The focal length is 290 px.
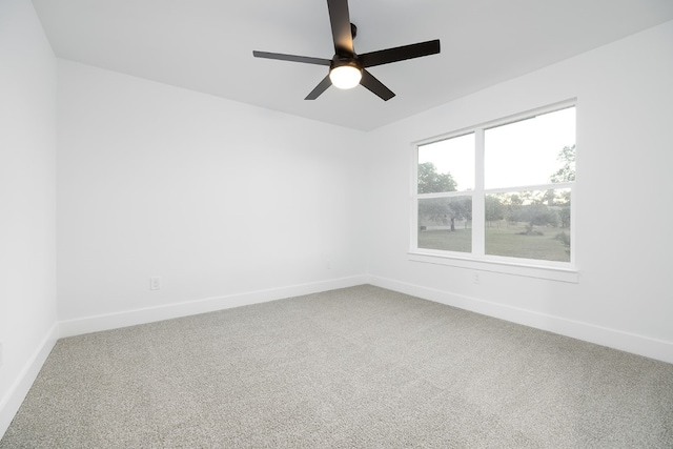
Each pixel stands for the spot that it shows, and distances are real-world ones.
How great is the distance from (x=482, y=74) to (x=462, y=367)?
2662mm

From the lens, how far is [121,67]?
2.68 m

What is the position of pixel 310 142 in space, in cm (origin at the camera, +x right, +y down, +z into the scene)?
(-37, -118, 412)

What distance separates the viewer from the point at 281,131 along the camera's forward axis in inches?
150

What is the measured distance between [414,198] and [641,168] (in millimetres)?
2257

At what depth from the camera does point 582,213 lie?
8.25 feet

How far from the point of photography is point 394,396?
5.54ft

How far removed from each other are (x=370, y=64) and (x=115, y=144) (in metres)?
2.52

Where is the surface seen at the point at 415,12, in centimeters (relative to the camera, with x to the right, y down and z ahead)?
(54, -145, 196)

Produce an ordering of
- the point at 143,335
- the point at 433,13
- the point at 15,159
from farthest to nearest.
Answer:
the point at 143,335, the point at 433,13, the point at 15,159

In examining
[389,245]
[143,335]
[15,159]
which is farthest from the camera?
[389,245]

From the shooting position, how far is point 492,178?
327cm

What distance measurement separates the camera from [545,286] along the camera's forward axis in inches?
107

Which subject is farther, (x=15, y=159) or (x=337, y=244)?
(x=337, y=244)

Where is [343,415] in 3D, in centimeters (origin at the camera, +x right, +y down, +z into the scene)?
(4, 102, 153)

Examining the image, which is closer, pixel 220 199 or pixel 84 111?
pixel 84 111

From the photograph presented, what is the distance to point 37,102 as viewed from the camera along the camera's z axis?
6.70ft

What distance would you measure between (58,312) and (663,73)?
5.23m

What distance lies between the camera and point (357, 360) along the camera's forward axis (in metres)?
2.14

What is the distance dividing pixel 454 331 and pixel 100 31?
12.6 ft

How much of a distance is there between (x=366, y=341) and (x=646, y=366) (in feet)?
6.49

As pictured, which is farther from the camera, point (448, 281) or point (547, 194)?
point (448, 281)

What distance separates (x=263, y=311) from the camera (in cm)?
326
